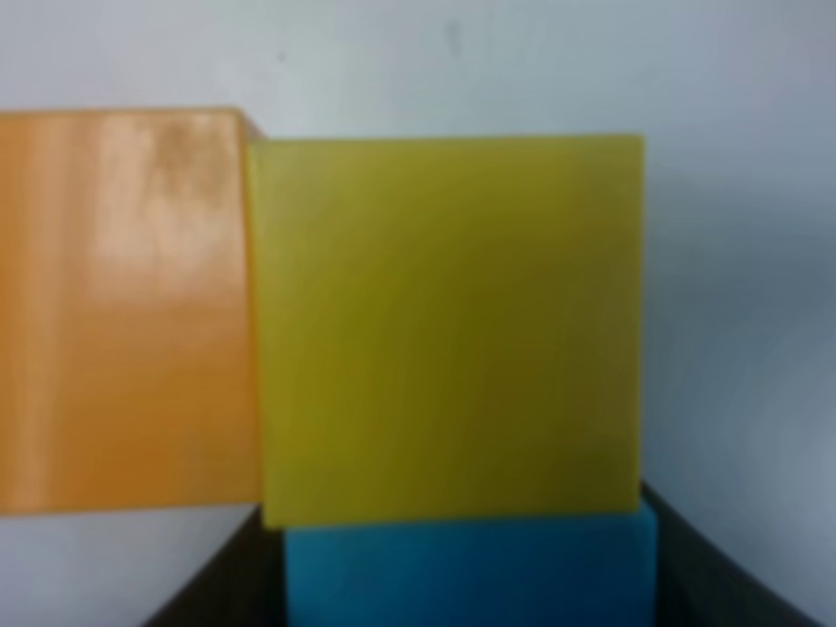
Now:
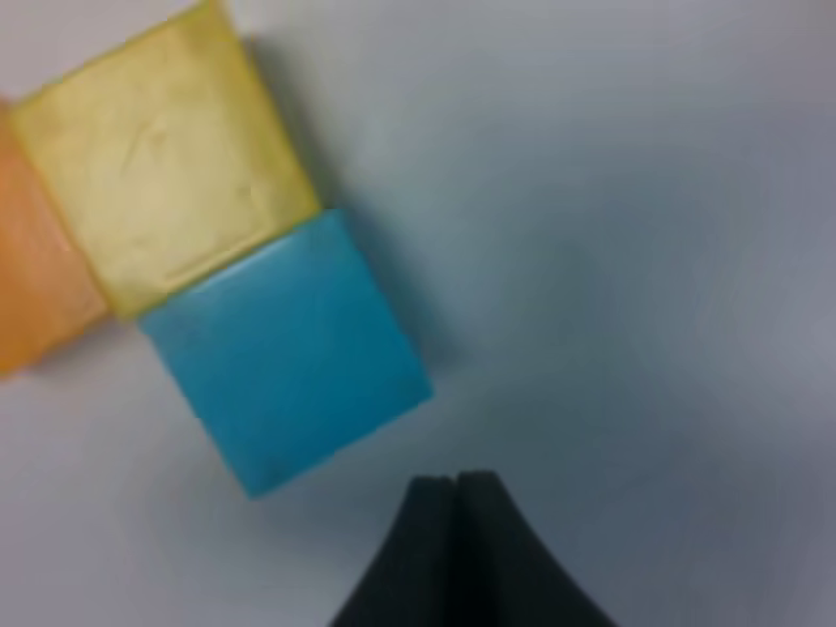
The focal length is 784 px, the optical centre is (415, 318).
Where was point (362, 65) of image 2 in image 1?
[691, 242]
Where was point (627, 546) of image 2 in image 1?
out of view
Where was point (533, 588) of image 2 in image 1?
on the gripper
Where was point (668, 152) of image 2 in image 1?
out of view
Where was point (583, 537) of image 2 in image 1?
out of view
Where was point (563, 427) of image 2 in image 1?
out of view
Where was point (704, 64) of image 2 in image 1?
out of view
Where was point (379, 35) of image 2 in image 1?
[731, 214]
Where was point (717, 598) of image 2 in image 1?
out of view
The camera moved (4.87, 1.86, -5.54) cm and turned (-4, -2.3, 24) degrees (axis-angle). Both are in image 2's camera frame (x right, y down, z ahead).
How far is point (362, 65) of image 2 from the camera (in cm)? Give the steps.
Match in image 1: (691, 242)
Lens distortion: small
With the camera's turn undone = (691, 242) rotated by (4, 2.3, -24) degrees = (662, 71)
Disparity in x = 662 − 362 = 300 px
Pixels from centre = 662 − 415 = 247 px
Depth = (focal length × move right − pixels from centre × move ahead) / disparity = (784 × 4.87 − 247 × (-5.54)) / 300 = (3818.08 − (-1368.38)) / 300 = 5186.46 / 300 = 17.3 cm
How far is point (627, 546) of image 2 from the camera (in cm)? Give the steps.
Match in image 1: out of view, so can't triangulate
Estimated depth ≈ 19.8 cm
